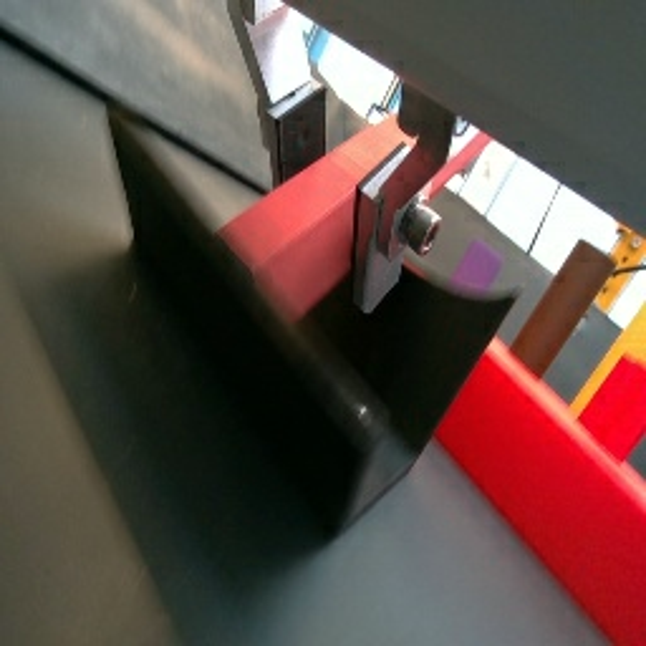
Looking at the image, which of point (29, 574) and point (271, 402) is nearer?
point (29, 574)

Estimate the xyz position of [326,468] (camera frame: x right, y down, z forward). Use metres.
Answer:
(0.003, 0.027, 0.097)

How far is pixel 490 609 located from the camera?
0.459 ft

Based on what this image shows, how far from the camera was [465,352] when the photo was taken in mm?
166

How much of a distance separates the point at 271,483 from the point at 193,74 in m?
0.345

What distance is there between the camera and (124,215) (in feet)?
0.583

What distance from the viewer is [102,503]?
0.252 feet

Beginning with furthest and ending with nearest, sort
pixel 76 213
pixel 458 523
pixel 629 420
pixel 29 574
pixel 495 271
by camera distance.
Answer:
pixel 495 271, pixel 629 420, pixel 458 523, pixel 76 213, pixel 29 574

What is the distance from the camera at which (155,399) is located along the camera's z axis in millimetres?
107

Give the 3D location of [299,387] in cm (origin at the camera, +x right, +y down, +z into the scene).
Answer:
(-0.4, 1.1, 9.3)

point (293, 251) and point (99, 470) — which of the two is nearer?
point (99, 470)

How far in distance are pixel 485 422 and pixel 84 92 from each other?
12.37 inches

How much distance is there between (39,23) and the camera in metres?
0.251

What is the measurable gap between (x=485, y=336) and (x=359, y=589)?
0.312 ft

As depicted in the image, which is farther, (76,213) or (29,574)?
(76,213)

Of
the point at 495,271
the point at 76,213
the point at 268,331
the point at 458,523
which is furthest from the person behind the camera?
the point at 495,271

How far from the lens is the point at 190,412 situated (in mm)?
113

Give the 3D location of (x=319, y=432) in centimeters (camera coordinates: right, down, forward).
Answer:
(0.1, 2.0, 9.4)

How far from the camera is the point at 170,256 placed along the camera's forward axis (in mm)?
128

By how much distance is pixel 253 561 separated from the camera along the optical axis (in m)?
0.090

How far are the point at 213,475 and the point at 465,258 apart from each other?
0.347 metres

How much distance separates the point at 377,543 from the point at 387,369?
6.9 cm

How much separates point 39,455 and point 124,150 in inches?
3.14
